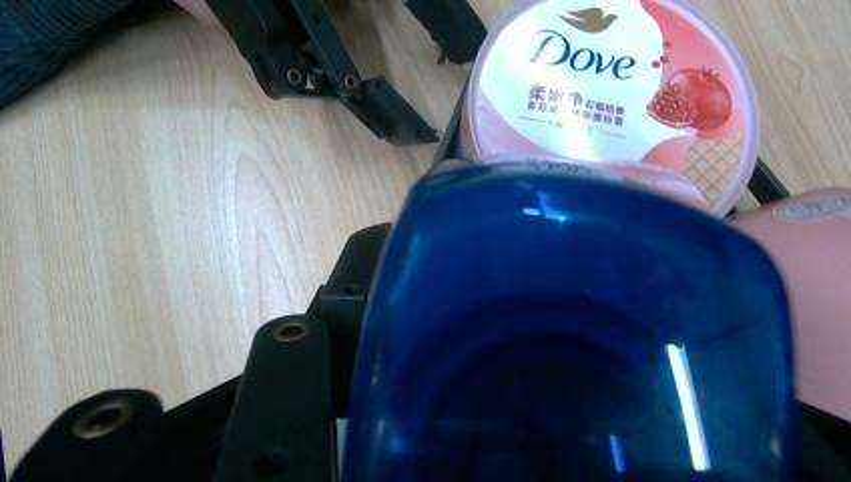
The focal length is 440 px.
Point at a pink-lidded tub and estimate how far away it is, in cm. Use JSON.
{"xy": [613, 85], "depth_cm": 14.3}
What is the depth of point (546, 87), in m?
0.142
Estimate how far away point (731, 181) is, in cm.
13.9
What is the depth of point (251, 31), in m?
0.144
